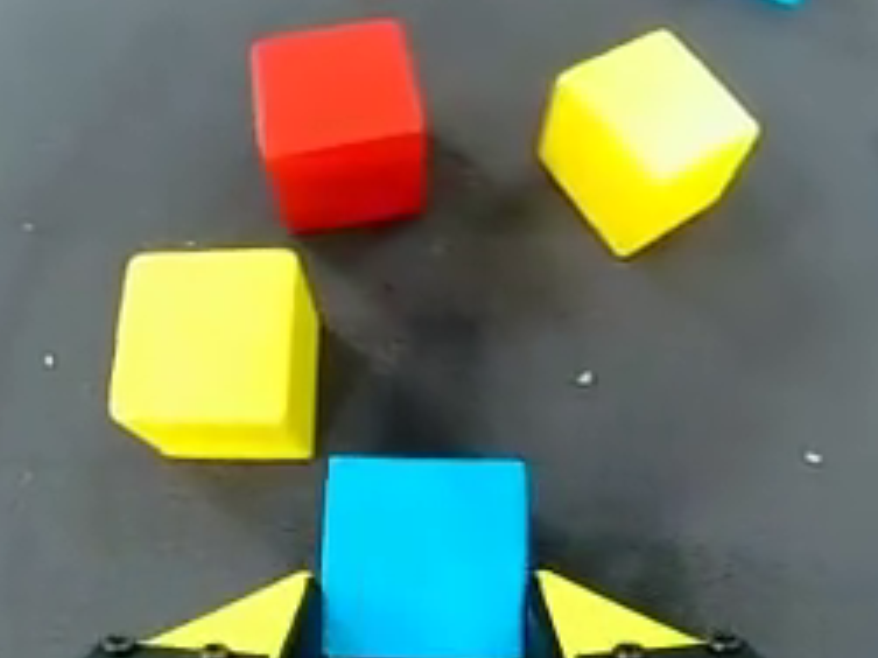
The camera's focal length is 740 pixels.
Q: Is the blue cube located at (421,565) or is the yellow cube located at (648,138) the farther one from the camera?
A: The yellow cube
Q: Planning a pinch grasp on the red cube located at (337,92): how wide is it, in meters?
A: 0.031 m
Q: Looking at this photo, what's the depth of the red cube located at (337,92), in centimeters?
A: 13.3 cm
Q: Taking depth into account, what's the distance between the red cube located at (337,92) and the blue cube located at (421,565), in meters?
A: 0.086 m
